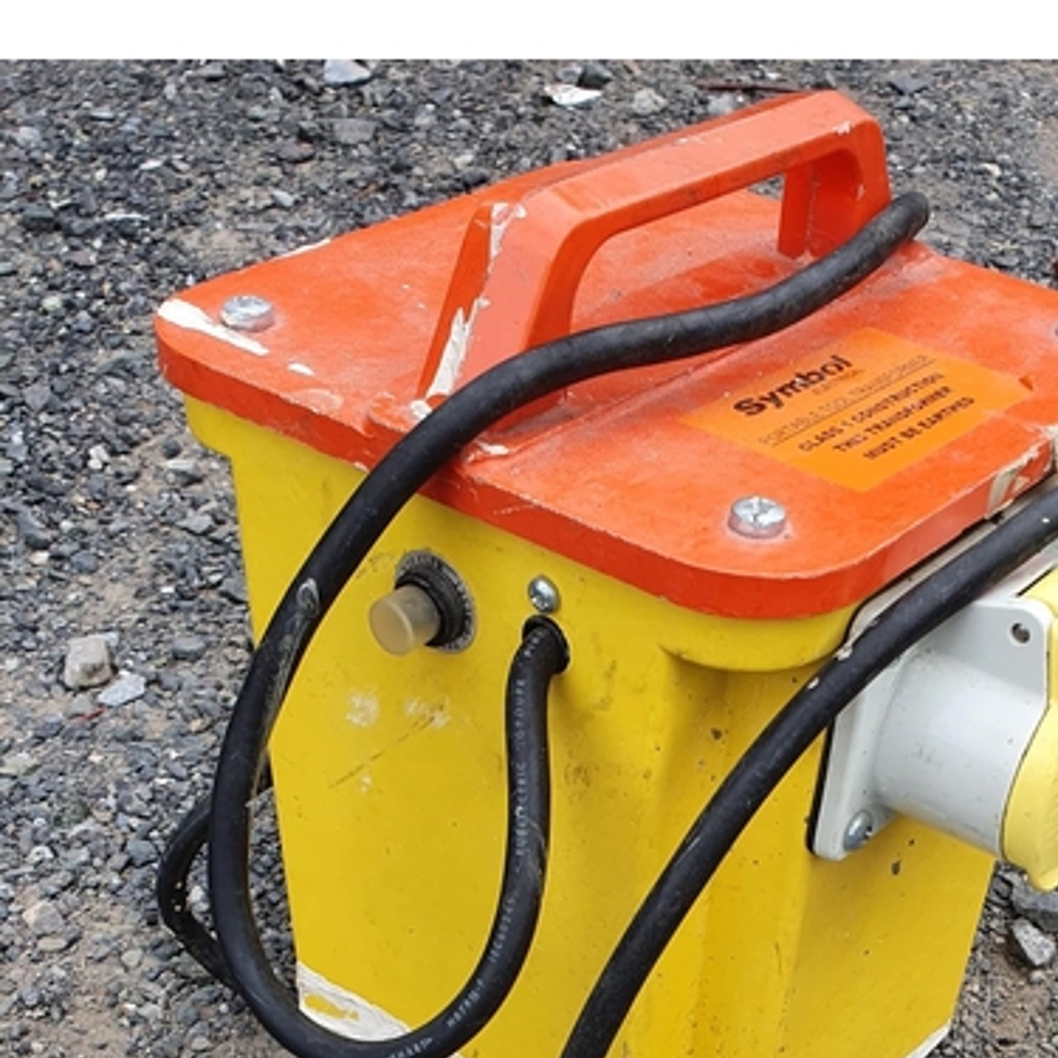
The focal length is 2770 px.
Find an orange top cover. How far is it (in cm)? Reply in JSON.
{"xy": [715, 421], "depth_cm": 73.0}
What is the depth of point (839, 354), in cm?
76.7
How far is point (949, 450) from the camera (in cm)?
72.2
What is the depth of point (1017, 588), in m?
0.710
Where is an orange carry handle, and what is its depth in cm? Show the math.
Position in the image: (639, 193)
Endpoints: (441, 311), (876, 125)
Span in the image = √((876 − 441)² + (311 − 125)²) = 473 px
Real span ≈ 12.2 cm
Depth = focal length × real span ÷ span in the image = 2770 × 12.2 ÷ 473 = 71.4 cm
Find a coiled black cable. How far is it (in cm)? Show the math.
Position in the image: (531, 661)
Endpoints: (235, 983), (904, 196)
Span in the image = √((904 − 235)² + (983 − 196)²) = 1033 px
Real span ≈ 26.1 cm
Depth = focal length × real span ÷ span in the image = 2770 × 26.1 ÷ 1033 = 70.0 cm
